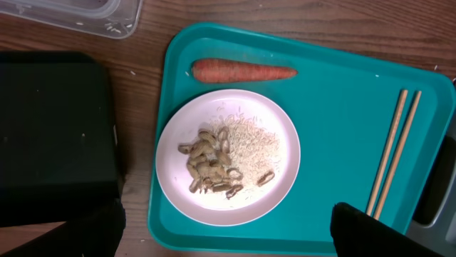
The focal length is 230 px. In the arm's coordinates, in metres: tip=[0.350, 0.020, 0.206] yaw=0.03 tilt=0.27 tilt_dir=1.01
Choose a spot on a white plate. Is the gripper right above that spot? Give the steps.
White plate: pixel (222, 103)
Going straight down, the gripper lands at: (203, 119)
Gap right in the picture ≈ 0.024 m
Gap up in the picture ≈ 0.019 m
Picture right, in the arm's axes = (cos(yaw), sin(yaw)) = (cos(0.03), sin(0.03)) = (1.000, 0.030)
Picture up, in the arm's axes = (-sin(yaw), cos(yaw)) = (-0.030, 1.000)
Move = gap right * picture right + gap up * picture up = 0.024 * (1.000, 0.030) + 0.019 * (-0.030, 1.000) = (0.023, 0.020) m
New position = tip + move = (0.350, 0.020) + (0.023, 0.020) = (0.373, 0.040) m
Distance to move = sqrt(0.023^2 + 0.020^2) = 0.030 m
Lined up (within 0.02 m)? 0.030 >= 0.02, so no
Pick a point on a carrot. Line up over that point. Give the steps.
Carrot: pixel (214, 71)
Going straight down, the gripper lands at: (203, 119)
Gap right in the picture ≈ 0.012 m
Gap up in the picture ≈ 0.058 m
Picture right, in the arm's axes = (cos(yaw), sin(yaw)) = (cos(0.03), sin(0.03)) = (1.000, 0.030)
Picture up, in the arm's axes = (-sin(yaw), cos(yaw)) = (-0.030, 1.000)
Move = gap right * picture right + gap up * picture up = 0.012 * (1.000, 0.030) + 0.058 * (-0.030, 1.000) = (0.010, 0.058) m
New position = tip + move = (0.350, 0.020) + (0.010, 0.058) = (0.360, 0.078) m
Distance to move = sqrt(0.010^2 + 0.058^2) = 0.059 m
Lined up before moving (within 0.02 m)? 0.059 >= 0.02, so no
